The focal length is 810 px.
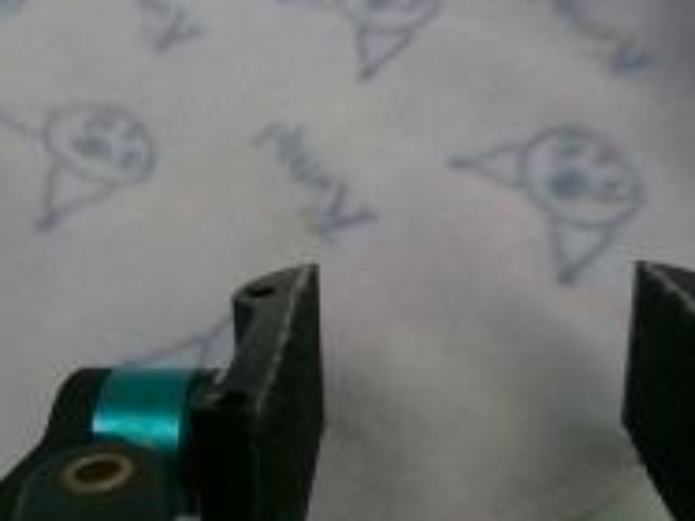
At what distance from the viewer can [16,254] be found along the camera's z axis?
12.9cm

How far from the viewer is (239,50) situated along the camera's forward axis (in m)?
0.164

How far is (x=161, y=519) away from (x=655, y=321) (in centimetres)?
6.0

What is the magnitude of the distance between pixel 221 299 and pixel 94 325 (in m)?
0.018

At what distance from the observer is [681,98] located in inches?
5.84

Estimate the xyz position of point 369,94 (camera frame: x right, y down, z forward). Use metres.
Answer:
(0.004, -0.031, 0.155)

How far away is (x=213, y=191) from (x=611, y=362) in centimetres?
7.1

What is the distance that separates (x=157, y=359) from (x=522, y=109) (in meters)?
0.082

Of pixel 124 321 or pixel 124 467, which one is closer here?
pixel 124 467

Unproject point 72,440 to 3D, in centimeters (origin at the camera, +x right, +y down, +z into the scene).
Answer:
(-2.5, 1.7, 7.5)

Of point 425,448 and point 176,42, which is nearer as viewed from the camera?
point 425,448

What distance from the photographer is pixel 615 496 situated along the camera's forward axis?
9.2 centimetres

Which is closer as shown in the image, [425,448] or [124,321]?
[425,448]

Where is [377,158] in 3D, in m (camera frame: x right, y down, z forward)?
(0.005, -0.018, 0.143)

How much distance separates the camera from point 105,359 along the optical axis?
0.116 metres

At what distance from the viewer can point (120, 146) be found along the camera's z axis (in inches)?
5.78

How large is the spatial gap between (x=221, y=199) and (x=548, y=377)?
2.45 inches

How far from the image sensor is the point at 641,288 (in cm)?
9.6

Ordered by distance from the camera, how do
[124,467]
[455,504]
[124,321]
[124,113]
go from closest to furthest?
1. [124,467]
2. [455,504]
3. [124,321]
4. [124,113]

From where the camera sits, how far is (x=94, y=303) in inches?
4.82

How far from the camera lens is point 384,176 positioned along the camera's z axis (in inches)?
5.46

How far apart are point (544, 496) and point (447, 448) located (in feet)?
0.044

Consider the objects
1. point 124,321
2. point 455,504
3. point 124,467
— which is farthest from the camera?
point 124,321
